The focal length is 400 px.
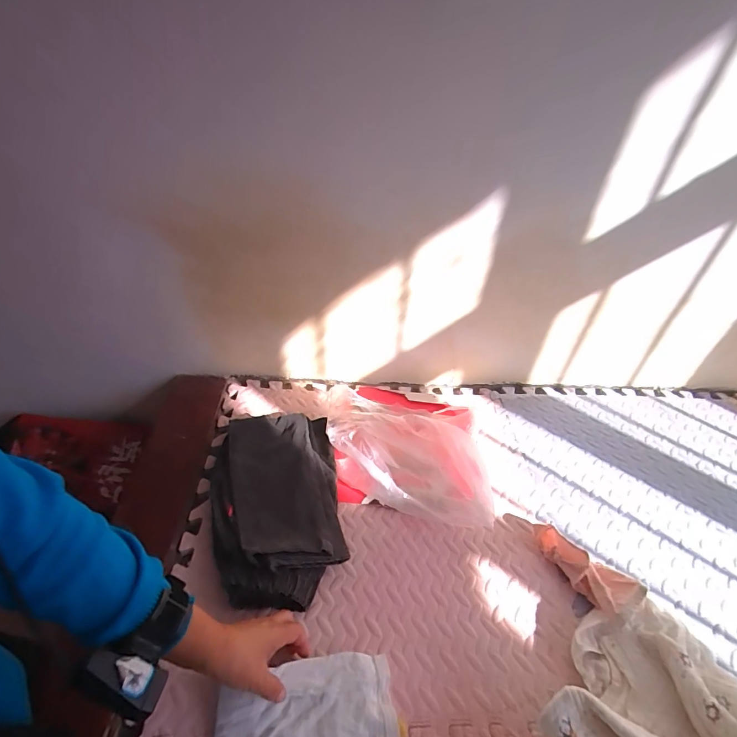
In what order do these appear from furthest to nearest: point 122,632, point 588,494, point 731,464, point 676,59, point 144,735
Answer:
1. point 731,464
2. point 588,494
3. point 676,59
4. point 144,735
5. point 122,632

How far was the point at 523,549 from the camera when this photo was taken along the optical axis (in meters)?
0.644

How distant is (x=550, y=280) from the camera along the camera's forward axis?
0.762 m

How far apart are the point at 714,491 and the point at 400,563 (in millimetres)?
615

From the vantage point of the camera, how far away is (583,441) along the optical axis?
823mm

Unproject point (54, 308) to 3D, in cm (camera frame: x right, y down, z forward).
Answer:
(-61.4, -11.8, 77.4)

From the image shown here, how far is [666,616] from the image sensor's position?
549mm

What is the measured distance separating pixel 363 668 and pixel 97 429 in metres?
0.743

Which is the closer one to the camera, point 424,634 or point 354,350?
point 424,634

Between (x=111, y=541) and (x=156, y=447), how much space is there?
40.5 cm

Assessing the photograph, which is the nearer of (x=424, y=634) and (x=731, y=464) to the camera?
(x=424, y=634)

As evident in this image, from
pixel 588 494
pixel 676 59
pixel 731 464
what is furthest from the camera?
pixel 731 464

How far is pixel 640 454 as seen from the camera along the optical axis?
0.805 m

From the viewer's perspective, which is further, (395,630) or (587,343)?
(587,343)

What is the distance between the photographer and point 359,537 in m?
0.637

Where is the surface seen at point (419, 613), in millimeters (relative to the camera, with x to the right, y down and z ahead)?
(72, 342, 560)

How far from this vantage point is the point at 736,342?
0.878m

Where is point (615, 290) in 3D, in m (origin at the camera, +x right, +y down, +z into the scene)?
(0.485, -0.154, 0.789)

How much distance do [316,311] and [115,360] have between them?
0.440 m

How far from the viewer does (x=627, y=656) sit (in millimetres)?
522

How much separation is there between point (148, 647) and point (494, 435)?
66.0 centimetres

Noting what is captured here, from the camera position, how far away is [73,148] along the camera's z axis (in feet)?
2.079

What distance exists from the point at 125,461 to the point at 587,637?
89.9cm
